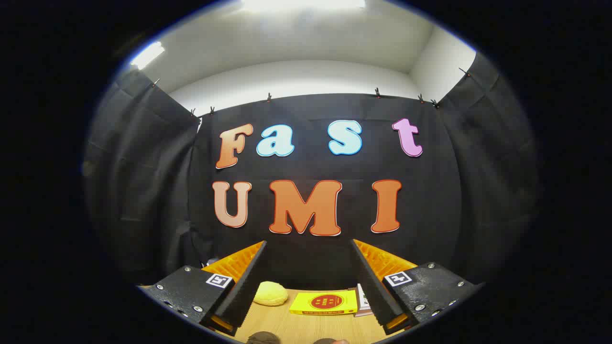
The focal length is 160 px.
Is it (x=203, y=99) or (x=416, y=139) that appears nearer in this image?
(x=416, y=139)

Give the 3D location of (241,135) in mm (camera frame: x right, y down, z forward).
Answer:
(-458, -324, 940)

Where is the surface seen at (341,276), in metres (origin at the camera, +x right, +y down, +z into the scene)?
(0.161, 0.583, 0.651)

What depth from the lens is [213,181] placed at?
0.91 meters

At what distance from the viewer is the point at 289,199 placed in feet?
2.59

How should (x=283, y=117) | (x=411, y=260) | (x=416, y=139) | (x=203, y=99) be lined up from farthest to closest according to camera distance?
1. (x=203, y=99)
2. (x=283, y=117)
3. (x=416, y=139)
4. (x=411, y=260)

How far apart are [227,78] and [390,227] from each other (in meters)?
2.10

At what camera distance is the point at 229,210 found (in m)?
0.85

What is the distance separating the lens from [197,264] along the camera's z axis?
0.76 meters

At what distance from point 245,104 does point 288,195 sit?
877mm

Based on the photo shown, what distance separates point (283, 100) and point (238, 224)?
0.97 metres

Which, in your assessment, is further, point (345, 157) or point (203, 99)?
point (203, 99)

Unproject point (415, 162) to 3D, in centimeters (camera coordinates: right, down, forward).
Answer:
(57.2, -9.8, 71.9)

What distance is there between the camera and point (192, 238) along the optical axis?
822 millimetres

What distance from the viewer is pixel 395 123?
0.78 meters

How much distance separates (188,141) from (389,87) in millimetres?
1721

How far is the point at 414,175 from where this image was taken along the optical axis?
0.71 meters

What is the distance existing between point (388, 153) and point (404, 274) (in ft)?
2.65

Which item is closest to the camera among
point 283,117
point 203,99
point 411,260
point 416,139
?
point 411,260

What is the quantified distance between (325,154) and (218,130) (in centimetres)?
85.3

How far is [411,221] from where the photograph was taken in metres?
0.66

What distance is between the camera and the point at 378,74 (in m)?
1.02

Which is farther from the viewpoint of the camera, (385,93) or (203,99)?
(203,99)
